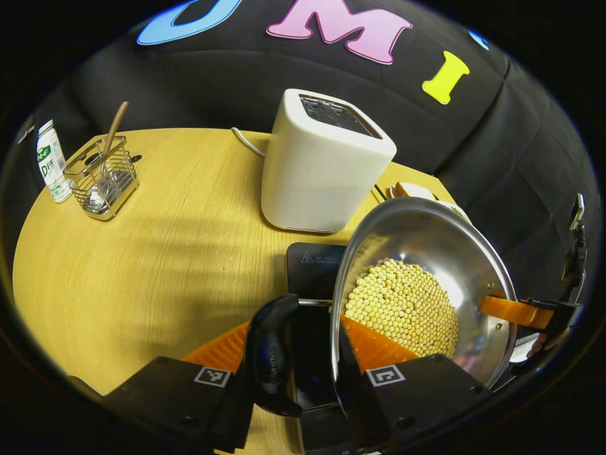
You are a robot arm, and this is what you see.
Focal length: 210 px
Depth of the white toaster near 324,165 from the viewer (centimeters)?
About 19.4 cm.
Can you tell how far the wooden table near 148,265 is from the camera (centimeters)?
About 19.3 cm.
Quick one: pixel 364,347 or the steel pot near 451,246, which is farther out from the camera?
The steel pot near 451,246.
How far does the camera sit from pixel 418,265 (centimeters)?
About 22.7 cm.
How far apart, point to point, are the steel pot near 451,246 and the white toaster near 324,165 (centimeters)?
About 20.0 cm.
